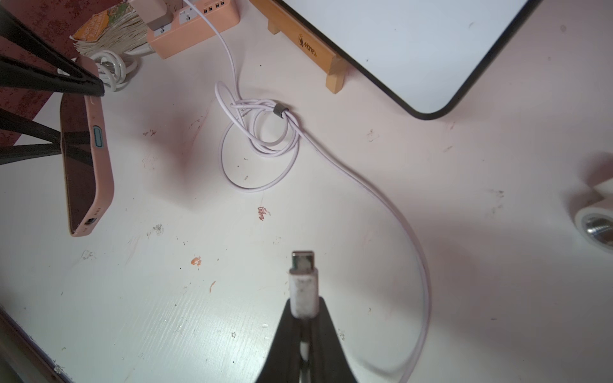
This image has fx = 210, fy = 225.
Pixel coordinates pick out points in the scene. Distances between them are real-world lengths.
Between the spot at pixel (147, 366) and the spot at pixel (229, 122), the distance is 28.1 cm.
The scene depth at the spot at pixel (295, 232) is 23.6 cm.
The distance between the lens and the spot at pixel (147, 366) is 22.3 cm.
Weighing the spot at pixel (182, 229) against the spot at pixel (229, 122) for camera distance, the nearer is the spot at pixel (182, 229).
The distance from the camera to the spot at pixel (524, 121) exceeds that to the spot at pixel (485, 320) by 4.3 cm.
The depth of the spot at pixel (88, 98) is 18.6 cm.
